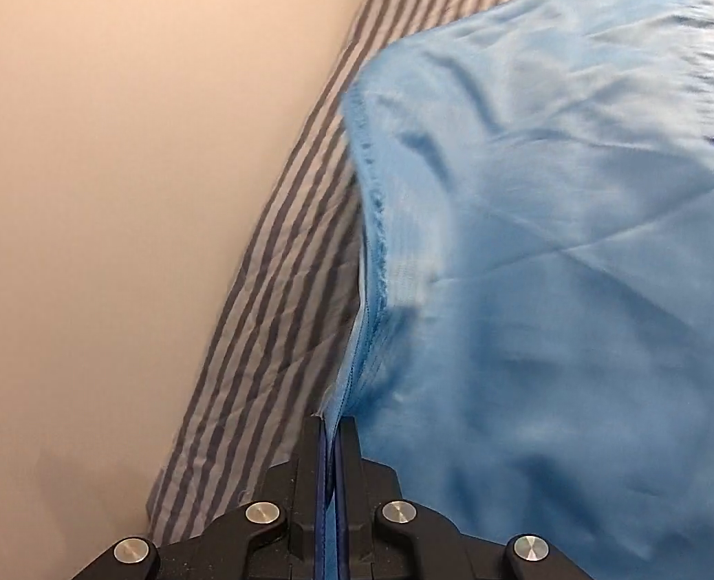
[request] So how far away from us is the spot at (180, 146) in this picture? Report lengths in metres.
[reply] 0.372 m
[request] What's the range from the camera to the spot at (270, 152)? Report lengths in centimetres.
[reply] 45.0 cm
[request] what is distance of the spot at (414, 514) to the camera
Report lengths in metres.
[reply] 0.078 m
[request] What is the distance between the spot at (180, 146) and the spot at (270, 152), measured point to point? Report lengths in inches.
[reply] 4.2 in
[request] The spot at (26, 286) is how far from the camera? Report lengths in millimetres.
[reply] 279 mm
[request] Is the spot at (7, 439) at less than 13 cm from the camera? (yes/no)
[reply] no
